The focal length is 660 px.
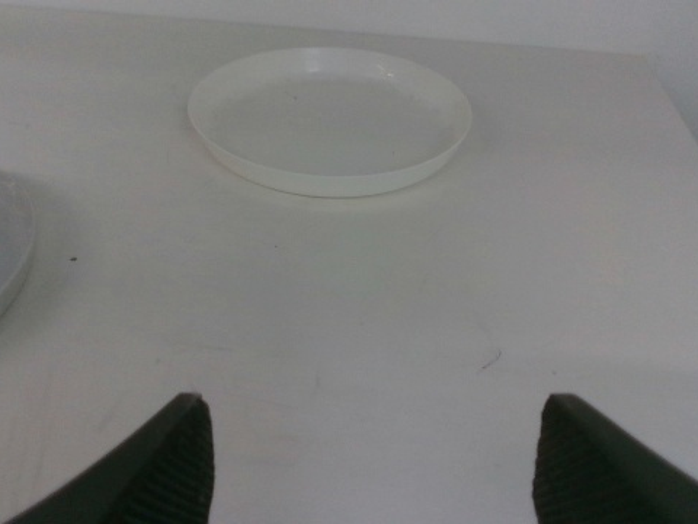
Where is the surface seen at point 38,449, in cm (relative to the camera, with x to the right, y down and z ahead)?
(-12.0, 7.2, 25.5)

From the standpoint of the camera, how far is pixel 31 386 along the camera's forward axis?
277 mm

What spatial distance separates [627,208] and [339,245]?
0.586 feet

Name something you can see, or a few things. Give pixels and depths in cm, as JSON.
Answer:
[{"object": "white bowl", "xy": [330, 121], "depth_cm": 45.7}]

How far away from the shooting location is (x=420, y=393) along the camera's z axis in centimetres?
28.4

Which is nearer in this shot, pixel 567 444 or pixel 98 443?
pixel 567 444

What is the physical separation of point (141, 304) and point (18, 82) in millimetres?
262

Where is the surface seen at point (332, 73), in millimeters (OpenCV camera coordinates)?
(-13, -146, 510)

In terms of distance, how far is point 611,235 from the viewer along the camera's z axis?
14.85 inches

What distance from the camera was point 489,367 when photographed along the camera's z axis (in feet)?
0.976

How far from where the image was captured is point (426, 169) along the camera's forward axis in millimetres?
399

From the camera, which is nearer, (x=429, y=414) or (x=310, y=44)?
(x=429, y=414)

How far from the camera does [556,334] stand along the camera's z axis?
0.315 meters

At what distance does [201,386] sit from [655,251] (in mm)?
255

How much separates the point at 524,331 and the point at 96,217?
0.236 m

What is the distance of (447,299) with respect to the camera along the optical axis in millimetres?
330

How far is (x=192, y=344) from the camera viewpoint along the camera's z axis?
11.78 inches

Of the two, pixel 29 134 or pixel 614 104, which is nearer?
pixel 29 134
